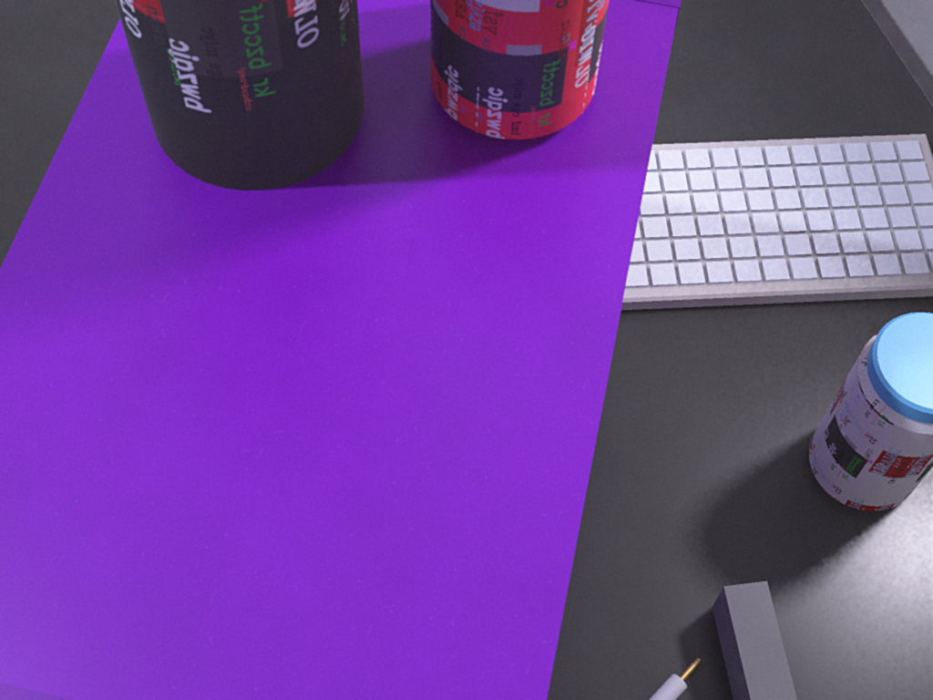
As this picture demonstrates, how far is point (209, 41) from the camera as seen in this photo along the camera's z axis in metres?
0.442

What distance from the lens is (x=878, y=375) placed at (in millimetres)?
695

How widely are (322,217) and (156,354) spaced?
0.280 ft

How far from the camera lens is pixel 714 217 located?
885mm

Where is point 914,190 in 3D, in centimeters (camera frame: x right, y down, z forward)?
(31.2, -11.1, 90.0)

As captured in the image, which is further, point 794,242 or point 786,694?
point 794,242

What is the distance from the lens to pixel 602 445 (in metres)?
0.817

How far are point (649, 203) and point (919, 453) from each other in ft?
0.867

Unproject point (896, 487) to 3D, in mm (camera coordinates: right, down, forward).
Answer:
(253, 81, 761)

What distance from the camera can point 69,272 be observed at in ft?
1.624

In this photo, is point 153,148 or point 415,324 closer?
point 415,324

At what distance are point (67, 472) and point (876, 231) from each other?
2.019 feet

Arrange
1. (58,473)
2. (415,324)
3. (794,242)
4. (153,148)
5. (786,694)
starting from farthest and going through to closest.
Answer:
(794,242) → (786,694) → (153,148) → (415,324) → (58,473)

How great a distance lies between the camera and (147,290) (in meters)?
0.492

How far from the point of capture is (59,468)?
45.5cm

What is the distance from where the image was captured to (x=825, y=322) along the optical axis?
0.866 metres

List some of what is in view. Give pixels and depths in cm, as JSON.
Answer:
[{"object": "plug", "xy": [675, 684], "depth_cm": 73.2}]

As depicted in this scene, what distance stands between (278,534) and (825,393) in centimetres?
49.5
